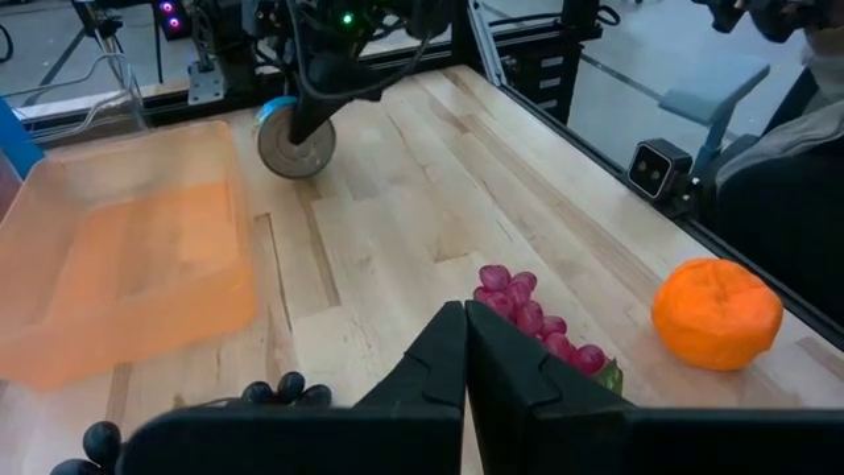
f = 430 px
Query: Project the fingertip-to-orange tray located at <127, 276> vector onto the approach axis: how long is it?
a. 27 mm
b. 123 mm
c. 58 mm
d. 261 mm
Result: d.
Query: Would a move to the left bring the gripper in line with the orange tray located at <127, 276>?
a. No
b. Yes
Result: b.
